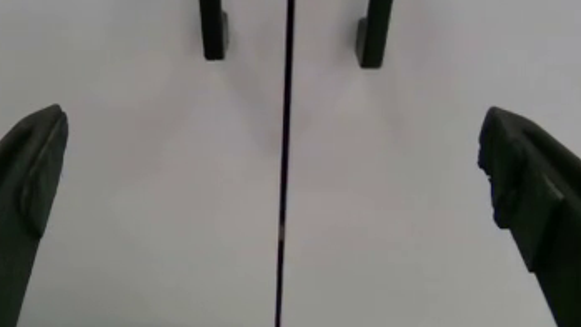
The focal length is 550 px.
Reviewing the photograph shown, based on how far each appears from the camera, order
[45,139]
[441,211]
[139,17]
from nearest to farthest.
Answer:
[45,139]
[139,17]
[441,211]

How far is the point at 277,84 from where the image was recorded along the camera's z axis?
12.42 inches

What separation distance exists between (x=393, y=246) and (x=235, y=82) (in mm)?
179

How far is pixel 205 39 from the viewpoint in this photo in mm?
270

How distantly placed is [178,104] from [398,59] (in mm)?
133

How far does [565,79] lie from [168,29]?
220mm

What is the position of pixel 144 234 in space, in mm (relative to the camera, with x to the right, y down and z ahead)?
(-114, 55, 416)

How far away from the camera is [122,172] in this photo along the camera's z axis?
37.2 centimetres

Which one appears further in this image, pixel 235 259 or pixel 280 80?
pixel 235 259

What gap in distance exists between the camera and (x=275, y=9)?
0.28 m

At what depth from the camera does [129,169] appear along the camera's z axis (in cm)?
36.9

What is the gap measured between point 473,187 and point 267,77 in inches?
6.10

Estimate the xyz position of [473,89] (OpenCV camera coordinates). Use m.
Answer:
(0.102, -0.042, 0.316)

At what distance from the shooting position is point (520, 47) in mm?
297

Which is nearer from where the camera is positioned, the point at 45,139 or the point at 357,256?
the point at 45,139

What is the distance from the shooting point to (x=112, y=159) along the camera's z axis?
364 millimetres

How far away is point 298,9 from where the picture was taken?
0.928 ft

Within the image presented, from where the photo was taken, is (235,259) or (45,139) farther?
(235,259)

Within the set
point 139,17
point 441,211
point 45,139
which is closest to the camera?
point 45,139

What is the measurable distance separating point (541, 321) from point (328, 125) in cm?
26.2

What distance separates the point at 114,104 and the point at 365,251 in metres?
0.21

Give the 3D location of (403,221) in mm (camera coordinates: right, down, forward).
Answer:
(78, 40, 393)

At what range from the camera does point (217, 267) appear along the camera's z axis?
0.44 meters
